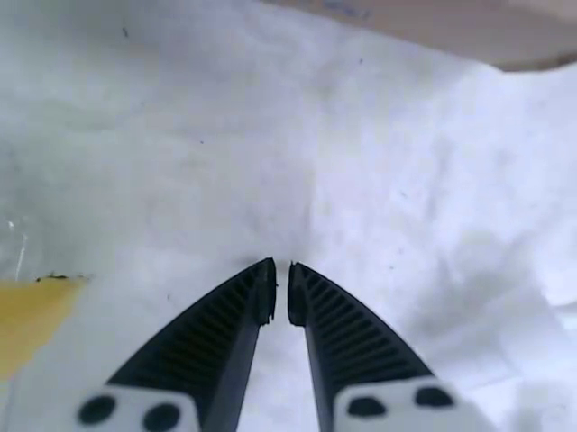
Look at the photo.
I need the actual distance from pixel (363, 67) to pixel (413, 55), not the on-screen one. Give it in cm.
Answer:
1.3
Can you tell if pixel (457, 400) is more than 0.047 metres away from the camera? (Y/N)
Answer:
Y
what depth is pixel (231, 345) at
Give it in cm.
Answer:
9.4
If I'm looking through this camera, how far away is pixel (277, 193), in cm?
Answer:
12.0
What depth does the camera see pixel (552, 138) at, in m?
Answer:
0.110
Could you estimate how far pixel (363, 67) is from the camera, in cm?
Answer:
10.7
